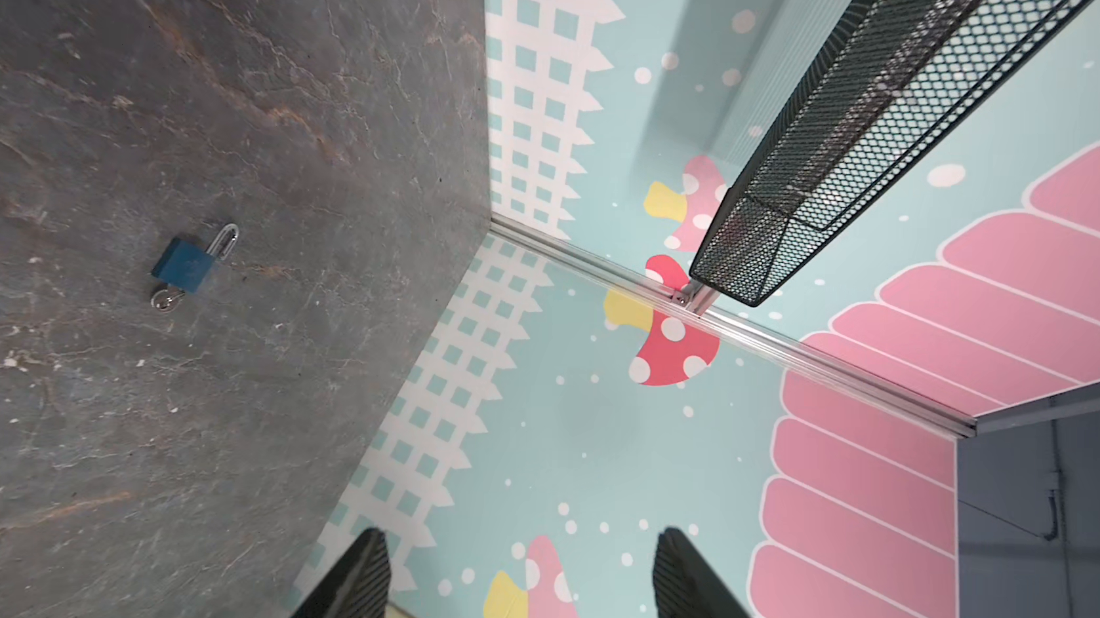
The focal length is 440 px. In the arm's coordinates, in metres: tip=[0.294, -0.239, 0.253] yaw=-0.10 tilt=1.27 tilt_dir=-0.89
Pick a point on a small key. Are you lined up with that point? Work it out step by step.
Small key: pixel (163, 299)
Going straight down, the gripper lands: left of the image
Offset right in the image ≈ 0.017 m
Offset up in the image ≈ -0.147 m
Image right, in the arm's axes = (cos(yaw), sin(yaw)) = (cos(-0.10), sin(-0.10)) = (0.995, -0.100)
Image up, in the arm's axes = (-sin(yaw), cos(yaw)) = (0.100, 0.995)
Move = offset right * image right + offset up * image up = 0.017 * (0.995, -0.100) + (-0.147) * (0.100, 0.995) = (0.002, -0.148) m
Target = tip + move = (0.294, -0.239) + (0.002, -0.148) = (0.296, -0.387) m
Length of the move = sqrt(0.002^2 + (-0.148)^2) = 0.148 m
Lined up (within 0.02 m)? 0.148 >= 0.02, so no
